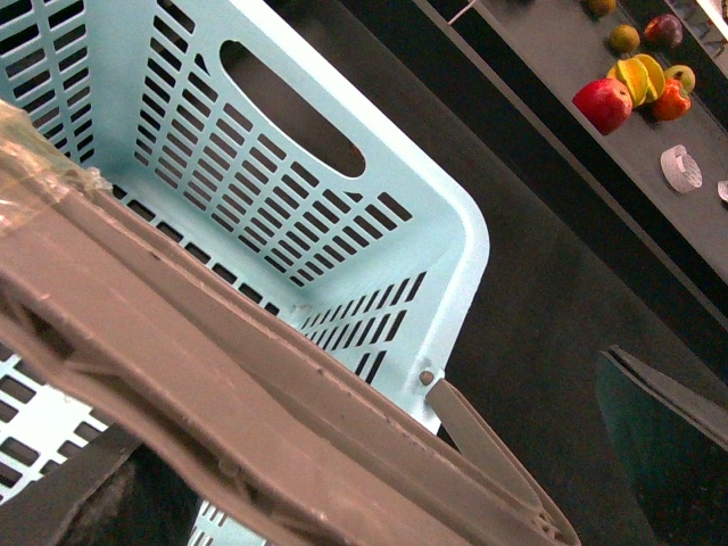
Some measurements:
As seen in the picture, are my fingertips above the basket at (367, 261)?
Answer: no
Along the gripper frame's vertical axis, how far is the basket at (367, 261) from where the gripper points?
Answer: down: 8.9 cm
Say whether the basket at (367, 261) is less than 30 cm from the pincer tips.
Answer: yes
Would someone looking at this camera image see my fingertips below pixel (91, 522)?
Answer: no
